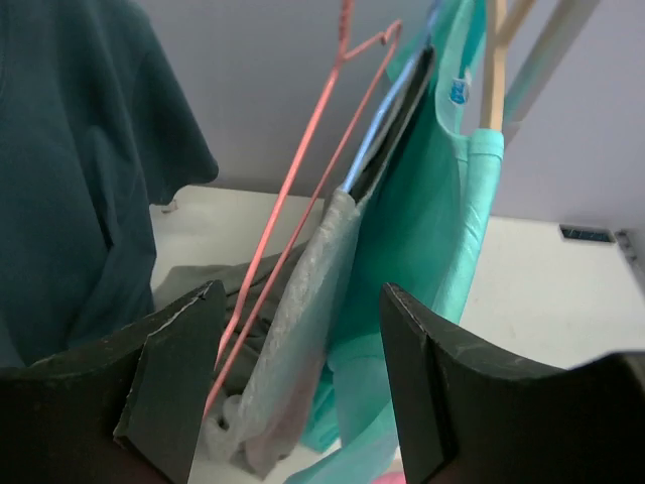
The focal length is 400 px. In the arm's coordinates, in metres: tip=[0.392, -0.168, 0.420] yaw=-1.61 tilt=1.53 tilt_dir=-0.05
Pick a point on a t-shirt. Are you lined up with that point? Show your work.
T-shirt: pixel (102, 141)
Going straight down, the gripper lands at: (285, 339)
Error right in the image ~ -0.165 m
Error up in the image ~ 0.206 m
Image right, in the arm's axes = (cos(yaw), sin(yaw)) = (cos(-1.61), sin(-1.61)) = (-0.039, -0.999)
Image up, in the arm's axes = (-sin(yaw), cos(yaw)) = (0.999, -0.039)
Move = error right * image right + error up * image up = -0.165 * (-0.039, -0.999) + 0.206 * (0.999, -0.039) = (0.212, 0.157) m
New position = tip + move = (0.392, -0.168) + (0.212, 0.157) = (0.604, -0.011) m
Distance to move = sqrt(0.212**2 + 0.157**2) = 0.264 m
Lined up (within 0.02 m)? 0.264 >= 0.02, so no
